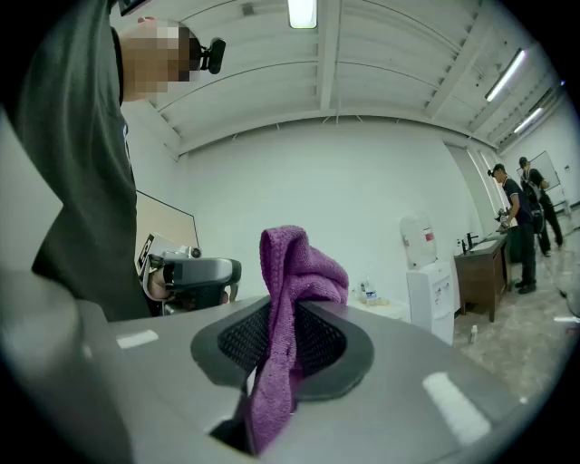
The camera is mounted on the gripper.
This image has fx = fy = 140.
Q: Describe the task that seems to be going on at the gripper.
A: The gripper seems to be picking up or moving a purple cloth.
Q: What distance is the purple cloth at x=294, y=267 from the camera at? Answer in a sentence.
A: That's 9.8 cm.
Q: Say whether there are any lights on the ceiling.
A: Yes, there are lights on the ceiling.
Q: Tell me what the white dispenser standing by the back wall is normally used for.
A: It looks like a water dispenser, which is normally used to serve drinking water.
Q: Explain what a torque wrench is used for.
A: A torque wrench is used to tighten a nut or bolt to a specific torque.
